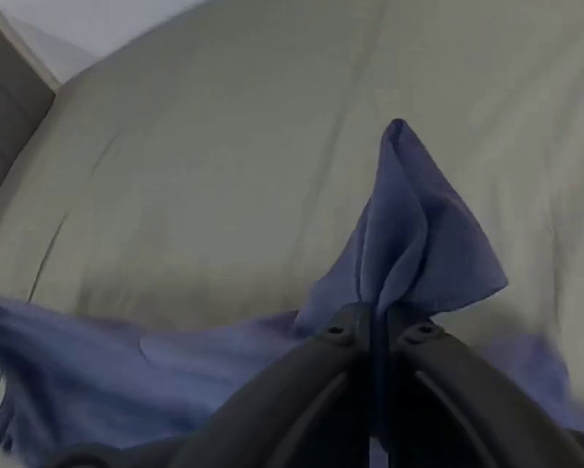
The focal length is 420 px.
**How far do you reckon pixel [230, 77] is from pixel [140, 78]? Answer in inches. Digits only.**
13.4

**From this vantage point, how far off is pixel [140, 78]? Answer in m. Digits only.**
0.858

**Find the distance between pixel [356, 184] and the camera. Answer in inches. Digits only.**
15.5

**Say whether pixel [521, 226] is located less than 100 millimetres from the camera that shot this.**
No.

